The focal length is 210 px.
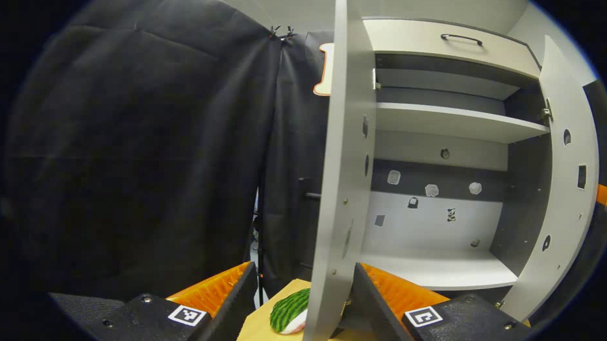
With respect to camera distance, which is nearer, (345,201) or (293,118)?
(345,201)

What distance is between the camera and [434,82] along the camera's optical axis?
1.609 feet

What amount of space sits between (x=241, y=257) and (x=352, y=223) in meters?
0.63

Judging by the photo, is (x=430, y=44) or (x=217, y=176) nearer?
(x=430, y=44)

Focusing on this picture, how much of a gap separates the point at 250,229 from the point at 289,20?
126.0cm

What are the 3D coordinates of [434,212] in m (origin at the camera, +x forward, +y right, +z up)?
(0.564, 0.424, -0.153)

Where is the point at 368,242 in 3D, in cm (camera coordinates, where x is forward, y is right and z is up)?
(65.2, 22.3, -28.1)

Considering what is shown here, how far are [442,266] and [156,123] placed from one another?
87.7cm

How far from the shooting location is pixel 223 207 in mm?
636

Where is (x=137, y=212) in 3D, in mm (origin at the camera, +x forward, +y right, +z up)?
(381, -408, -113)

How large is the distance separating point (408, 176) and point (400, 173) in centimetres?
2.8

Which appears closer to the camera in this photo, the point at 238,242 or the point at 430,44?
the point at 430,44

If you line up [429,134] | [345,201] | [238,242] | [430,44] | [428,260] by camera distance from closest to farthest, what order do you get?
[345,201] → [430,44] → [428,260] → [429,134] → [238,242]

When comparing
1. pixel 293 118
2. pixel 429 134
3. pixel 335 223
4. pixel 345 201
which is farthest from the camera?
pixel 293 118

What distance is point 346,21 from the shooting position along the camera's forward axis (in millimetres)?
163

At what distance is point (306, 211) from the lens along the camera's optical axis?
81.8 centimetres

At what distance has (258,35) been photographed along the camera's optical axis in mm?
714

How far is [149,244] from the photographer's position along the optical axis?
1.298ft

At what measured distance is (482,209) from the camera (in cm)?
48.7

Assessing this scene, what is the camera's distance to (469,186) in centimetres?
51.3

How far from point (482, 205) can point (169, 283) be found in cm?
101.2

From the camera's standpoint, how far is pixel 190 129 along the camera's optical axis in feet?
1.69

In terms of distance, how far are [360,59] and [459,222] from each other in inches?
25.25
